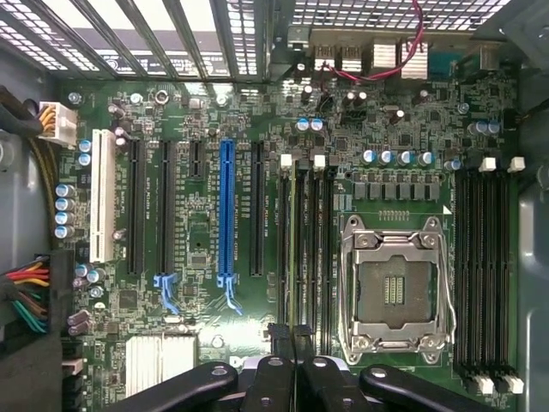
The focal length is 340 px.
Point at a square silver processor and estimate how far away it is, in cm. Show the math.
Pixel: (395, 300)
Edge pixels: (397, 230), (397, 352)
Apparent size = 352 - 230 = 122 px
True size ≈ 8.4 cm
Depth = focal length * true size / apparent size = 340 * 8.4 / 122 = 23.4 cm
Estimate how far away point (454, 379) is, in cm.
23.7
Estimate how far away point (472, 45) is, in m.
0.217
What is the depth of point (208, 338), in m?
0.232
